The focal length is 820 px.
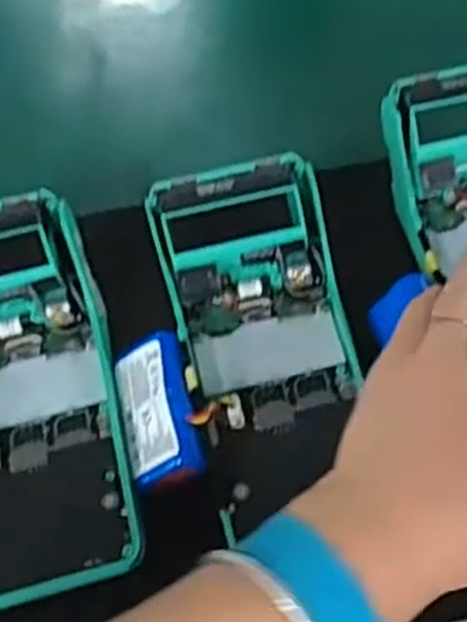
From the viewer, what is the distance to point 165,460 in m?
0.347

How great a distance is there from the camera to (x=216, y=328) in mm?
395

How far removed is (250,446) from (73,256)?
11.9cm

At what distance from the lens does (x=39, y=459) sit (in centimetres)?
36.7

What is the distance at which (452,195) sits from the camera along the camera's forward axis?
412mm

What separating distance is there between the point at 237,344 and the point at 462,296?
0.370 feet

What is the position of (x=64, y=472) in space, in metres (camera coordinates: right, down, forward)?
(-0.073, 0.071, 0.359)

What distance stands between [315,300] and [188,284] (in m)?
0.064

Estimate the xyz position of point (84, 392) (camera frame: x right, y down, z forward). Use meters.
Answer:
(-0.069, 0.039, 0.389)

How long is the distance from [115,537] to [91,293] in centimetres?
11.5

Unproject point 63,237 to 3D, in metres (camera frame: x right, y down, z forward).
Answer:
(-0.075, -0.031, 0.385)

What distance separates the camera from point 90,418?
1.244 feet

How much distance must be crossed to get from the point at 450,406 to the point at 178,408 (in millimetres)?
123

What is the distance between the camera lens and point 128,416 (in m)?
0.366

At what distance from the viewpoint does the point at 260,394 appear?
1.218 ft

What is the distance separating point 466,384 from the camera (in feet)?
0.961

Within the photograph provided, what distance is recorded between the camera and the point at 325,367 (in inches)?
14.82

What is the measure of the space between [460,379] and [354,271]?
205 mm
